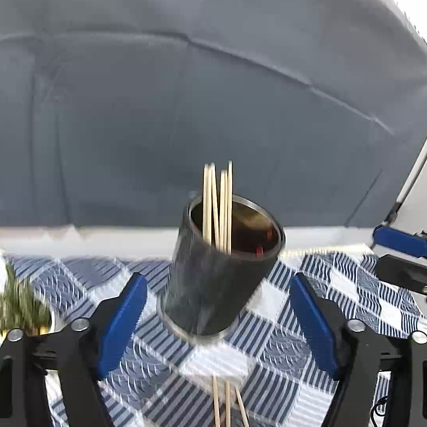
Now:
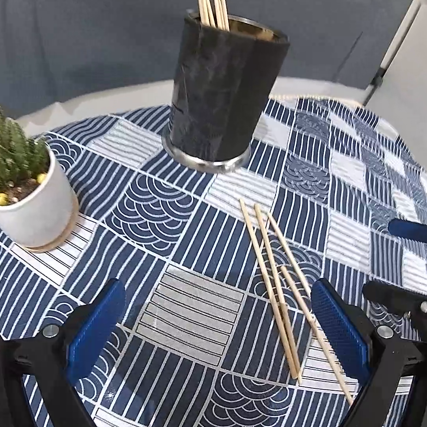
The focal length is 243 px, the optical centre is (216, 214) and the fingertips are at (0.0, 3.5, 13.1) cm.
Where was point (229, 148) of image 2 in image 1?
[216, 325]
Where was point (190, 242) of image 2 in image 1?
[159, 403]
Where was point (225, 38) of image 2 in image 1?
[213, 255]
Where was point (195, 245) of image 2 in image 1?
[164, 407]
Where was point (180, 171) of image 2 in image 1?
[166, 339]
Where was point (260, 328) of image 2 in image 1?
out of view
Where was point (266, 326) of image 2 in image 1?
out of view
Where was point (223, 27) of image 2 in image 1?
[224, 222]
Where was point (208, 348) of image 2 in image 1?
out of view
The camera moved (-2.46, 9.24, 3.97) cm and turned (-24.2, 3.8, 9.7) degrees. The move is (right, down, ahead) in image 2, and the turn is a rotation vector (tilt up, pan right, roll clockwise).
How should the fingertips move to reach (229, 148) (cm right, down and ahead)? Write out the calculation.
Same point in image 1: (216, 325)
Lens distortion: too large to triangulate
Depth: about 26.8 cm
Right of the camera = (x - centre x) * depth / focal length = (229 - 216) * 26.8 / 243 = 1.4 cm
Down from the camera = (y - centre y) * depth / focal length = (148 - 214) * 26.8 / 243 = -7.3 cm
From the fingertips = (right, down, depth) - fingertips = (1.4, -7.3, 26.8) - (0.0, 3.5, 13.1) = (1.4, -10.8, 13.7) cm
Would closing now pinch that exact spot? no
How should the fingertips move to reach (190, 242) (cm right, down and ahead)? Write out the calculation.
Same point in image 1: (159, 403)
Lens distortion: too large to triangulate
Depth: about 22.8 cm
Right of the camera = (x - centre x) * depth / focal length = (190 - 216) * 22.8 / 243 = -2.4 cm
Down from the camera = (y - centre y) * depth / focal length = (242 - 214) * 22.8 / 243 = 2.6 cm
From the fingertips = (right, down, depth) - fingertips = (-2.4, 2.6, 22.8) - (0.0, 3.5, 13.1) = (-2.4, -0.9, 9.7) cm
Would closing now pinch that exact spot? no
